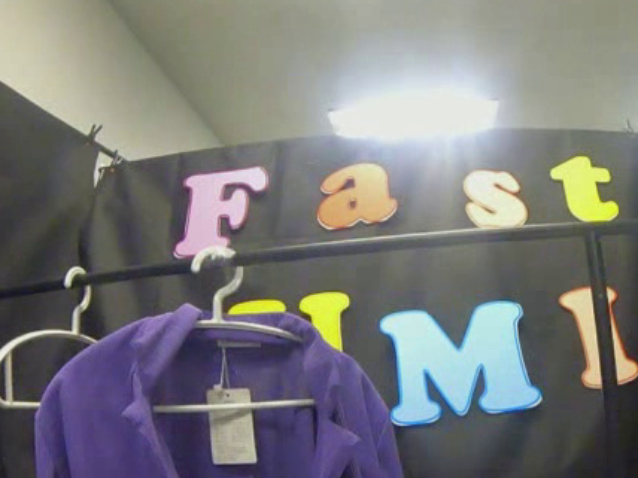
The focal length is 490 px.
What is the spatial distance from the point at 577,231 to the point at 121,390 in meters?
0.473

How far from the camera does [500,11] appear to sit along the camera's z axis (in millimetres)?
2288

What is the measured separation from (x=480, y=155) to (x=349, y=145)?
1.317ft

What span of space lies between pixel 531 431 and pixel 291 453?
0.631m

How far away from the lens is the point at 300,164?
1.445m

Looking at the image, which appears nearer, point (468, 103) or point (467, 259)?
point (467, 259)

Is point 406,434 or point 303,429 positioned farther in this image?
point 406,434

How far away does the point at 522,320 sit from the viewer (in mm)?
1011

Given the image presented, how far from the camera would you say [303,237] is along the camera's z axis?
4.257 feet

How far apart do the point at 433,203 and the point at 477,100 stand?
221.1 centimetres

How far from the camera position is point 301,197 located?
137.5 centimetres

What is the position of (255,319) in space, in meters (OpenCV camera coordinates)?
(-0.073, 0.097, 0.524)

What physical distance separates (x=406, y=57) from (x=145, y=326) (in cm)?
282.0

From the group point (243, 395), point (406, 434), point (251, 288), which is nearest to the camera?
point (243, 395)

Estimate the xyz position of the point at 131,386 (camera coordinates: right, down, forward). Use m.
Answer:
(-0.177, 0.135, 0.390)

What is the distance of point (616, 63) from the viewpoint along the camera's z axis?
2.456 metres

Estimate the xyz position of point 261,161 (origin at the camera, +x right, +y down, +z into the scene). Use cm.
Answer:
(-18.8, -27.2, 147.5)

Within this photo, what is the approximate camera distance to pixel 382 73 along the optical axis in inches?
117.23

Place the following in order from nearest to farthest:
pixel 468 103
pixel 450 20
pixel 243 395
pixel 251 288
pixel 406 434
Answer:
pixel 243 395, pixel 406 434, pixel 251 288, pixel 450 20, pixel 468 103

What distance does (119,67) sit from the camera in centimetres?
258.7

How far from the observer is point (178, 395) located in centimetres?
46.3

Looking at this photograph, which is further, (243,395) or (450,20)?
(450,20)

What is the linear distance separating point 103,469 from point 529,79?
3.246 m
